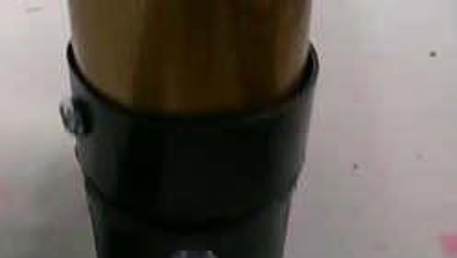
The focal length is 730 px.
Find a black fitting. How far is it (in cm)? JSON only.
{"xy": [188, 192], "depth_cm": 8.2}
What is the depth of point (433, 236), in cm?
12.1
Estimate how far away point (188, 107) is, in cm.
7.5
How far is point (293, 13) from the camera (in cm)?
7.3
